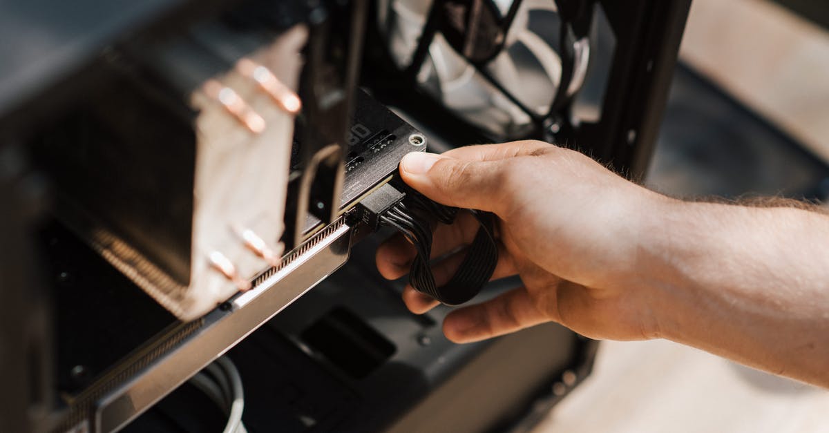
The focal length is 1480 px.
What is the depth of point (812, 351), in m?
0.680
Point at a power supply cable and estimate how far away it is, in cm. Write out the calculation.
Position in the image: (421, 239)
Edge pixels: (398, 201), (482, 286)
Size in the image = sqrt((482 - 398)**2 + (286 - 201)**2) = 120 px
Actual size ~ 5.6 cm
Depth = focal length * actual size / size in the image = 1480 * 5.6 / 120 = 69.1 cm
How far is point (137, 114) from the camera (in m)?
0.531
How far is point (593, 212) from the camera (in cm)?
67.9
